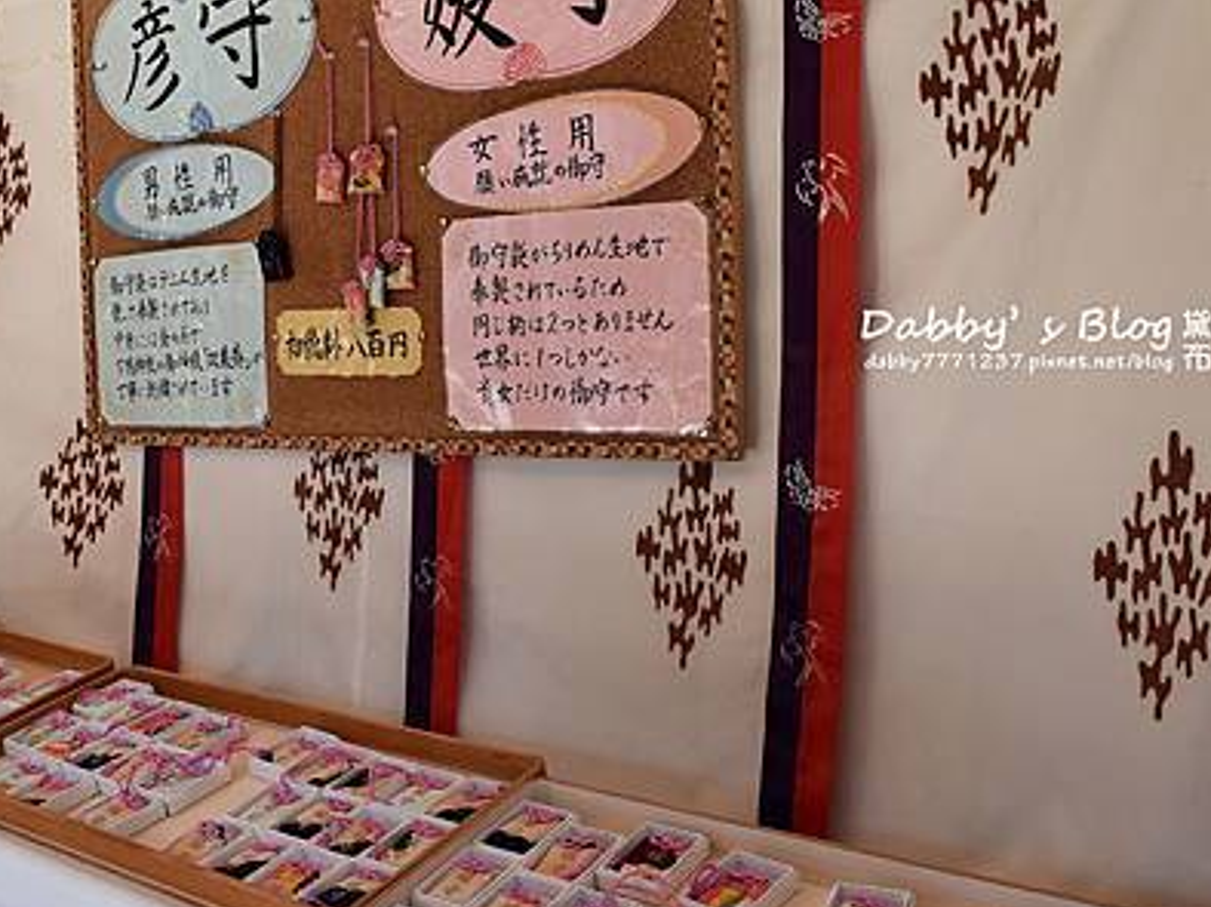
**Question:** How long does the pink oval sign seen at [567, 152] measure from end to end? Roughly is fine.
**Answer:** 0.3 metres

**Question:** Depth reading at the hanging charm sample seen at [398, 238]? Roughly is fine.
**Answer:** 1.7 metres

